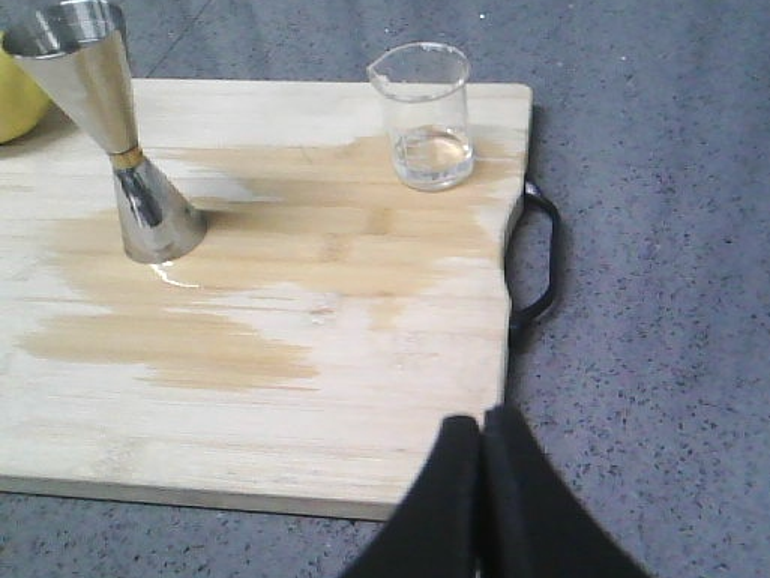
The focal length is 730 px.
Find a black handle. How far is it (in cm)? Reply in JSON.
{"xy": [521, 317], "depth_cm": 33.3}
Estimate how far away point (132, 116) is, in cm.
32.2
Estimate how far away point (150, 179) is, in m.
0.347
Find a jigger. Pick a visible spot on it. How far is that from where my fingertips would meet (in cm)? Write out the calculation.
Where the fingertips would meet: pixel (490, 464), depth ≈ 11.7 cm
Jigger: pixel (71, 44), depth ≈ 30.0 cm
Ahead = object depth - fingertip depth = 30.0 - 11.7 = 18.3 cm
Right of the fingertips ≈ -16.8 cm
Down from the fingertips ≈ -12.1 cm
Straight-line distance = √(ahead² + right² + down²) = √(18.3² + (-16.8)² + (-12.1)²) = 27.6 cm
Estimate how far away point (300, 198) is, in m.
0.392
